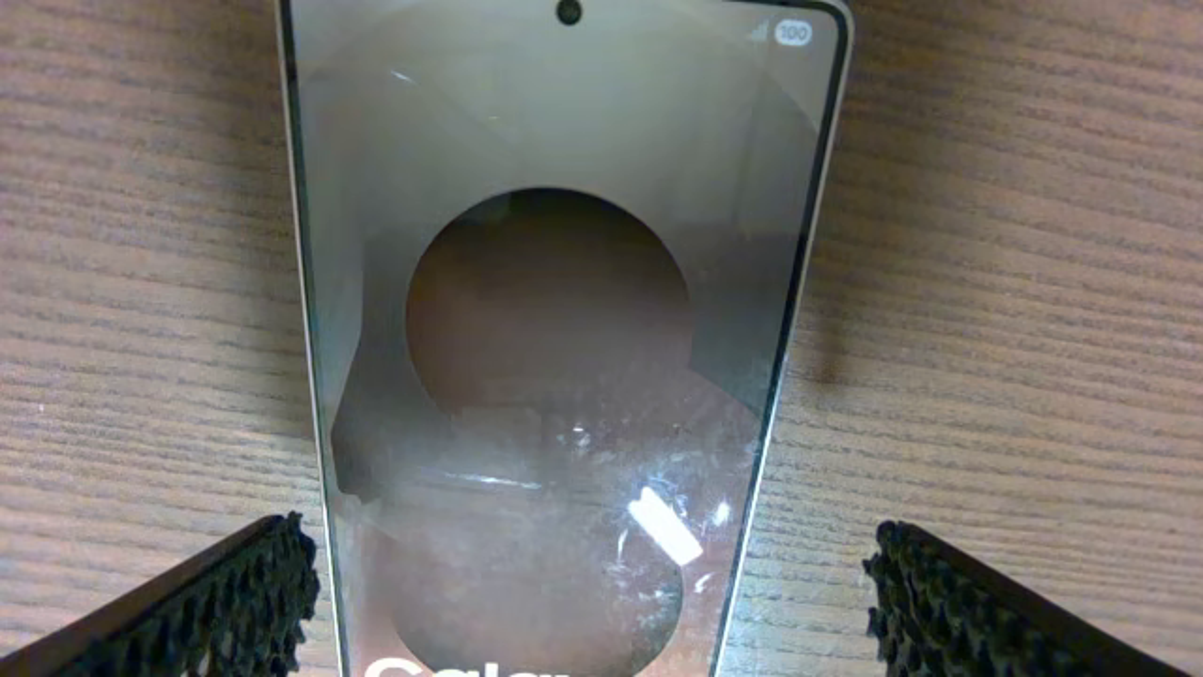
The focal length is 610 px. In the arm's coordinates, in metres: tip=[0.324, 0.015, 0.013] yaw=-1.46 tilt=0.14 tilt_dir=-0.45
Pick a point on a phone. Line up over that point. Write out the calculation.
Phone: pixel (561, 151)
Going straight down, the gripper lands at: (593, 482)
Gap right in the picture ≈ -0.006 m
Gap up in the picture ≈ 0.059 m
Picture right, in the arm's axes = (cos(yaw), sin(yaw)) = (cos(-1.46), sin(-1.46)) = (0.111, -0.994)
Picture up, in the arm's axes = (-sin(yaw), cos(yaw)) = (0.994, 0.111)
Move = gap right * picture right + gap up * picture up = -0.006 * (0.111, -0.994) + 0.059 * (0.994, 0.111) = (0.058, 0.013) m
Goal = tip + move = (0.324, 0.015) + (0.058, 0.013) = (0.382, 0.028) m
Length of the move = sqrt(0.058^2 + 0.013^2) = 0.059 m
Lined up to begin with (within 0.02 m)? 0.059 >= 0.02, so no
